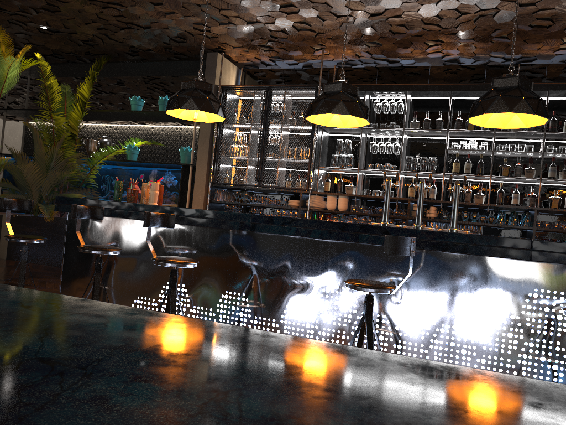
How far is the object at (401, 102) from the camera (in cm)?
667.4
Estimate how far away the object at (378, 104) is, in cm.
693.6
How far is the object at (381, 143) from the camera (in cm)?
673.4
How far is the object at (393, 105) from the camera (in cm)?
686.4
